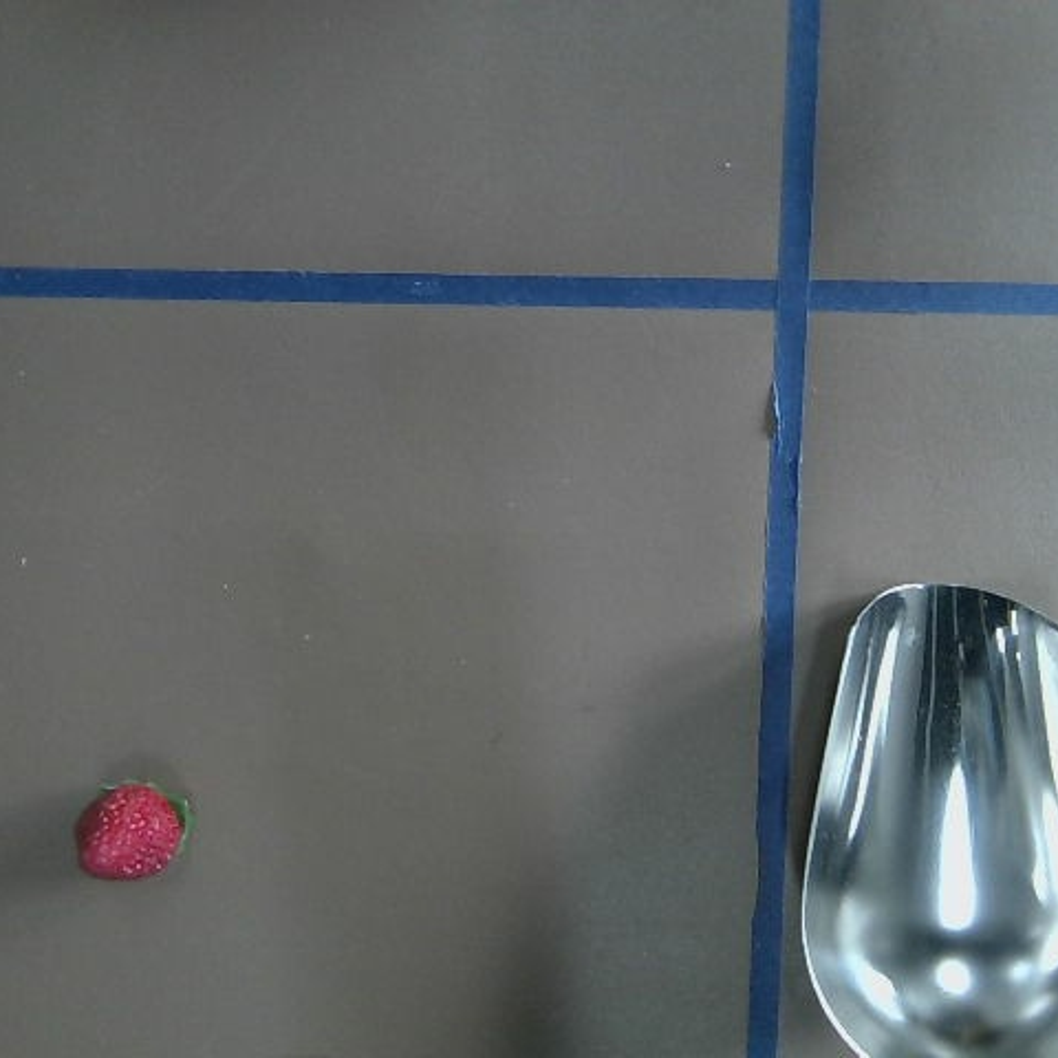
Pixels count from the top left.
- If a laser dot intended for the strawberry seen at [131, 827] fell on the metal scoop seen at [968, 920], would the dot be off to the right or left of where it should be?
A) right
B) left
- A) right
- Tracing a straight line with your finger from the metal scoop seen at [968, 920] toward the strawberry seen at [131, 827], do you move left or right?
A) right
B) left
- B) left
